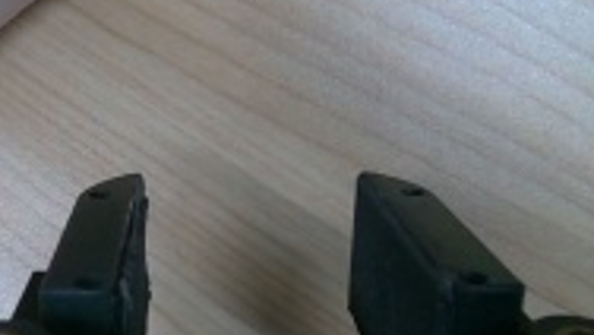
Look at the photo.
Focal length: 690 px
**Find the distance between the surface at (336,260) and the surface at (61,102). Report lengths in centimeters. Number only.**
6.2

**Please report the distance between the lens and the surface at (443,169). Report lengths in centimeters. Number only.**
13.8

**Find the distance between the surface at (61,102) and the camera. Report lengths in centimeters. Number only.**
13.1

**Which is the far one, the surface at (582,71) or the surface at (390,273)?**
surface at (582,71)

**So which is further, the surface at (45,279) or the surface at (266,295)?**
surface at (266,295)

